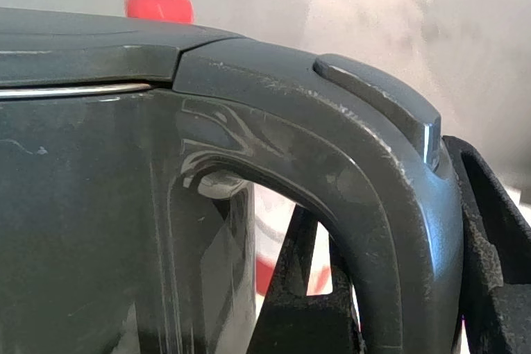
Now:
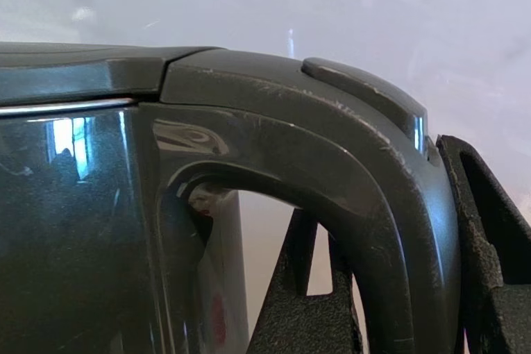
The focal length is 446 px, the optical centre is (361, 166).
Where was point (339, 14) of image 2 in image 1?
out of view
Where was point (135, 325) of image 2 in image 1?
on the gripper
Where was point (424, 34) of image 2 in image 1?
out of view
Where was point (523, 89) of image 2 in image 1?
out of view
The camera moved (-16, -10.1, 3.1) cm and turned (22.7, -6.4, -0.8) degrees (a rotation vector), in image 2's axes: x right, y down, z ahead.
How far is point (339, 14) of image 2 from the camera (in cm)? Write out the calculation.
Same point in image 1: out of view, so can't triangulate
Depth ≈ 27.6 cm
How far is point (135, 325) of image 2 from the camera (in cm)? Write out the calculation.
Same point in image 1: it moves with the camera, so can't triangulate
Depth ≈ 9.3 cm
